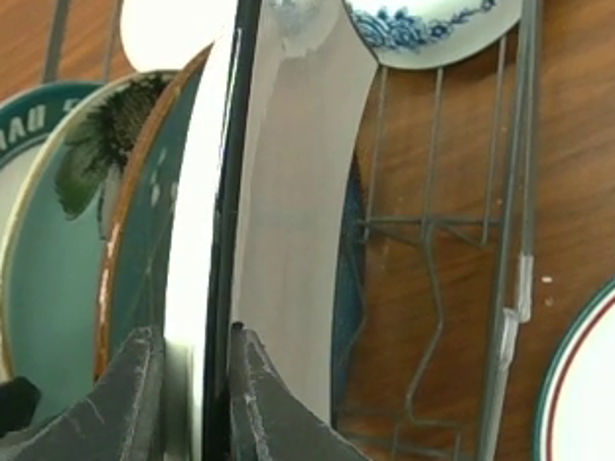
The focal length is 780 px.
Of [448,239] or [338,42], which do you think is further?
[448,239]

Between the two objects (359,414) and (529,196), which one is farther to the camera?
(359,414)

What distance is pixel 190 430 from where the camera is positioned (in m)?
0.117

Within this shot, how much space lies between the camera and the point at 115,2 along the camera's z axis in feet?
1.759

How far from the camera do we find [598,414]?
1.132ft

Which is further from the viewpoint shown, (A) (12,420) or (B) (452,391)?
(B) (452,391)

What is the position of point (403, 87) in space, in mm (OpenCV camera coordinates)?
(51, -78, 437)

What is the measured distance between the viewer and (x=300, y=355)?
0.651ft

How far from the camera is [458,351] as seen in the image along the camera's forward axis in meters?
0.393

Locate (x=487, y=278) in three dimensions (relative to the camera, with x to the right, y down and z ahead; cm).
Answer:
(8.7, 2.4, 39.4)

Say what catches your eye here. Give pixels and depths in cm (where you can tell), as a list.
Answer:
- square white plate (292, 144): 17.7 cm
- rack (523, 164)

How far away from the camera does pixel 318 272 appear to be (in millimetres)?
206

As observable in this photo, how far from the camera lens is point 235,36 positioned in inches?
4.63

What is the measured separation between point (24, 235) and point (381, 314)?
0.199 metres

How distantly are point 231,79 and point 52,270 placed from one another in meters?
0.200

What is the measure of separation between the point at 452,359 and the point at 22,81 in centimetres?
40.5

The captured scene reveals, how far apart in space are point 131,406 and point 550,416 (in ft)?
0.937

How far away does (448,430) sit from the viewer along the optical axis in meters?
0.387
